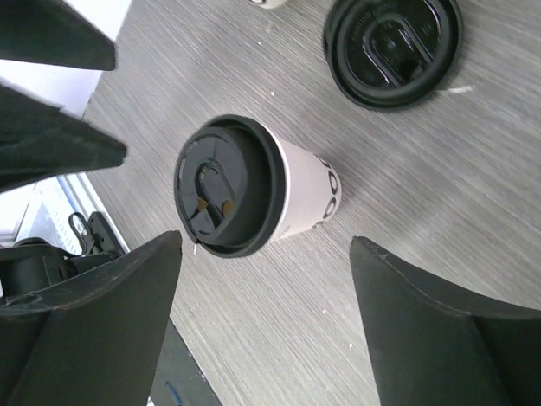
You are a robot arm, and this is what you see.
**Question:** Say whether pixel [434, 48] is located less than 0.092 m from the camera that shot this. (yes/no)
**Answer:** No

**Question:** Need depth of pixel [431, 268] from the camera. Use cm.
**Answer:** 24.9 cm

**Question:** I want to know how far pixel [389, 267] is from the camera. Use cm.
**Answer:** 10.3 cm

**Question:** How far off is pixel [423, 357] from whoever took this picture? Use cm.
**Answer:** 7.9 cm

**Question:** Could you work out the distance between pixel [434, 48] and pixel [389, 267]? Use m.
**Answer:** 0.178 m

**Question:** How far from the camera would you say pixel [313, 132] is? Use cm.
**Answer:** 30.4 cm

